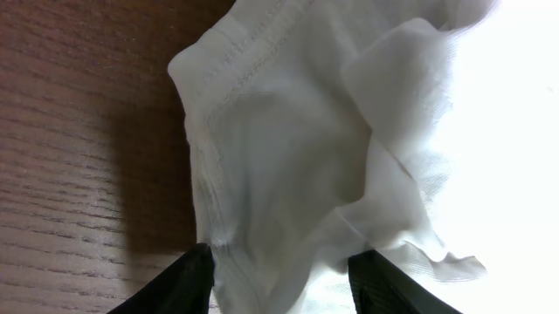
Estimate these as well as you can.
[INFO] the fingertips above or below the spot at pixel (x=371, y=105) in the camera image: below
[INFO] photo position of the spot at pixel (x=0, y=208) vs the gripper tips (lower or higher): higher
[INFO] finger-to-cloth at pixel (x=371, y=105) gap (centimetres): 5.8
